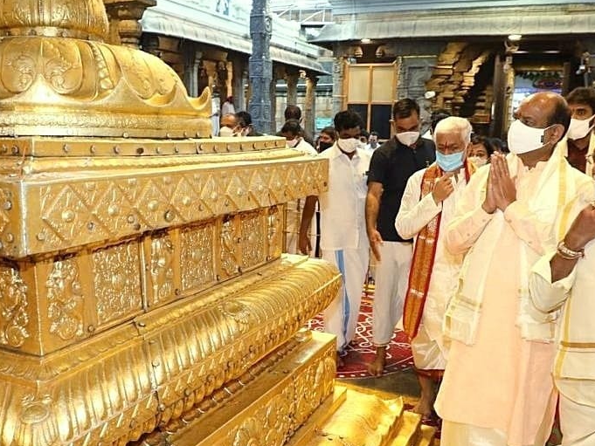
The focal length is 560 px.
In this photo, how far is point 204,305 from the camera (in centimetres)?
154

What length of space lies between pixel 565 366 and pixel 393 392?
1.81m

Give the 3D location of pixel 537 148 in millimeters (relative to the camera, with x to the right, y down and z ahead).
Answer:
(913, -283, 2129)

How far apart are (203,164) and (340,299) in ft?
8.64

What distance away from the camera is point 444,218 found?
10.2ft

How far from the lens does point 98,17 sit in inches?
58.7

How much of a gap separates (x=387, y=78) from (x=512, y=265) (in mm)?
12018

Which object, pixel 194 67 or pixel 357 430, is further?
pixel 194 67

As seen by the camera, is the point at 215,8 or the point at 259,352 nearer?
the point at 259,352

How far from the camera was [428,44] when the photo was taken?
1281cm

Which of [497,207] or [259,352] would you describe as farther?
[497,207]

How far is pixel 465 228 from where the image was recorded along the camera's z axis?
2300 millimetres

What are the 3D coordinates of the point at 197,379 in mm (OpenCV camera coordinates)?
(-248, 386, 1370)

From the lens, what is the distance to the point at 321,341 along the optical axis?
2.22m

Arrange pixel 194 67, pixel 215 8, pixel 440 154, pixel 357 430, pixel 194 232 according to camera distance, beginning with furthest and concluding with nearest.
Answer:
pixel 215 8
pixel 194 67
pixel 440 154
pixel 357 430
pixel 194 232

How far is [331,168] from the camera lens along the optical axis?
4070mm

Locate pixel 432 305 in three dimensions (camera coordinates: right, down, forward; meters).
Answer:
(0.75, 0.46, 3.13)

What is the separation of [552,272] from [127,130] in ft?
4.42

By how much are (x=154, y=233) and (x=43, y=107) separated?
1.30 ft

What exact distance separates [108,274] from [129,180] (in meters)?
0.27

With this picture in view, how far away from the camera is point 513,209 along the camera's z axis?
2.09 meters

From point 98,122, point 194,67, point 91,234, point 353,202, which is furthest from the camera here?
point 194,67

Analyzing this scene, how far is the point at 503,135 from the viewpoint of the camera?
50.5ft
